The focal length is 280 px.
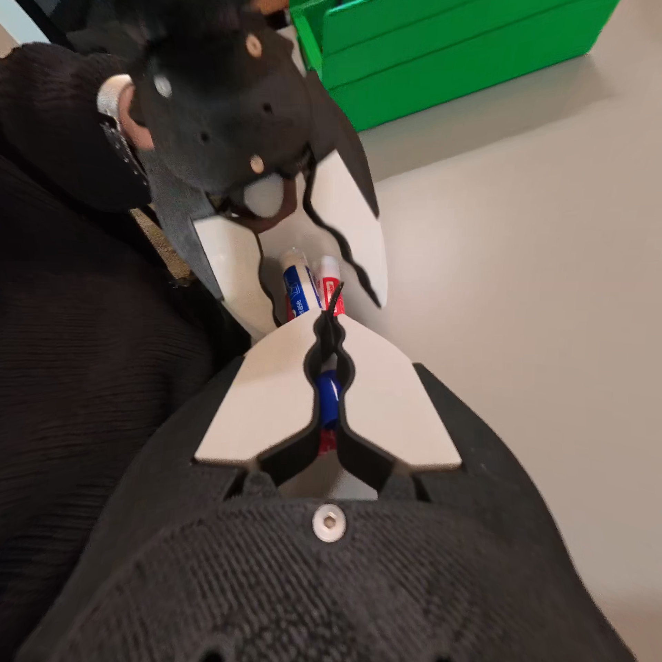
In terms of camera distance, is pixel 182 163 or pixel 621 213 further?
pixel 621 213

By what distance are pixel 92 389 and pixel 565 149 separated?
42.7 centimetres

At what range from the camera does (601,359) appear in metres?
0.179

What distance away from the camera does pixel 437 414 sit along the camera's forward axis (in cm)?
7.7

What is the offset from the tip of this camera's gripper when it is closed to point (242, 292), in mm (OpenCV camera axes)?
(-47, -13, 3)

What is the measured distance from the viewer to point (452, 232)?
237 millimetres

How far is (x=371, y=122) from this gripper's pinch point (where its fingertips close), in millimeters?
272

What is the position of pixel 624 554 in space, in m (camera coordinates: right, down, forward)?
(0.150, 0.114, 0.142)

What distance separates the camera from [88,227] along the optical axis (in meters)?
0.262

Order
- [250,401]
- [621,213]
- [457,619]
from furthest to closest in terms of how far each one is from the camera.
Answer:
[621,213] → [250,401] → [457,619]

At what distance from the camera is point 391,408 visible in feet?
0.259

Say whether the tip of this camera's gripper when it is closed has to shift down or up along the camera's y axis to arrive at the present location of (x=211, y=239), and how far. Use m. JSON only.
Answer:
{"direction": "up", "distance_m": 0.038}

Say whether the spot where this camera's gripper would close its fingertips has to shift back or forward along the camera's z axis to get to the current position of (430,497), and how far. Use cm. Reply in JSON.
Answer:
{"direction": "back", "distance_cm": 8.7}

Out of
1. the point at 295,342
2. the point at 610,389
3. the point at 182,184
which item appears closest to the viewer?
the point at 295,342

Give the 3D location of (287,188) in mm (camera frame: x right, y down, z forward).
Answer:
(-27, -91, 176)

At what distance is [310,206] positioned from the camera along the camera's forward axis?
0.145m

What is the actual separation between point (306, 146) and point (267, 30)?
4.3 cm

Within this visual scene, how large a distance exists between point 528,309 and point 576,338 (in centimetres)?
3.3

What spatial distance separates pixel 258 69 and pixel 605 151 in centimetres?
29.6

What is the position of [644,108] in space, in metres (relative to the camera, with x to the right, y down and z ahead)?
(0.281, -0.200, 0.249)

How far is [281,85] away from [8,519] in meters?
0.265

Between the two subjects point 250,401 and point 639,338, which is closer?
point 250,401

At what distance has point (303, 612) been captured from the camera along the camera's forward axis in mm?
41

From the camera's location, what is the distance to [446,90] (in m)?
0.289

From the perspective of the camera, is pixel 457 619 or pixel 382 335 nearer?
pixel 457 619

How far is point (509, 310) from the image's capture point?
0.664 ft
